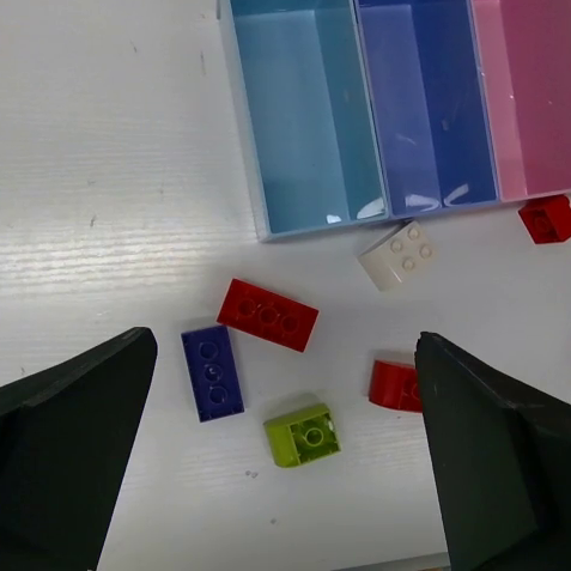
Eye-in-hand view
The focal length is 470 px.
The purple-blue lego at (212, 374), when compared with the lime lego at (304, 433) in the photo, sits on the left.
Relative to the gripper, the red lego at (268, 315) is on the left.
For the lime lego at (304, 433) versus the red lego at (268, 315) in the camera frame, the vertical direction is down.
